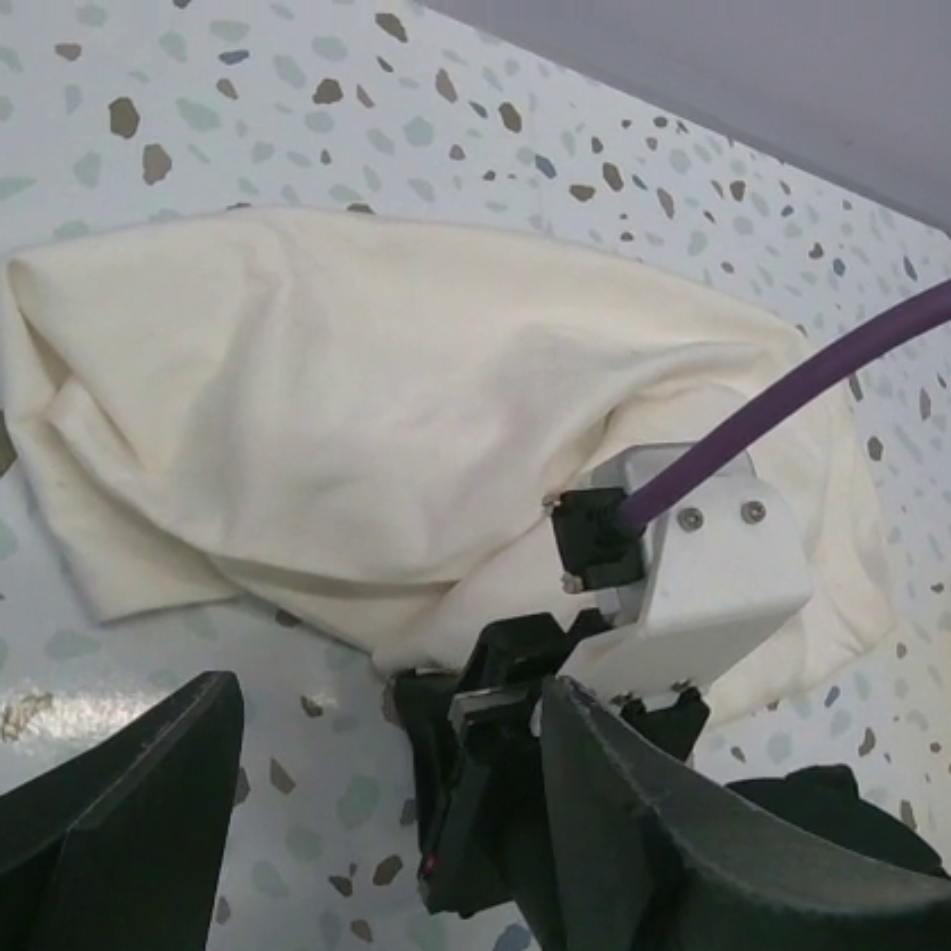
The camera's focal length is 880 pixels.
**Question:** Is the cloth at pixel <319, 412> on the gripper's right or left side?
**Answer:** left

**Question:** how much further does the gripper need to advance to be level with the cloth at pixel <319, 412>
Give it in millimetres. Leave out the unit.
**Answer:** 176

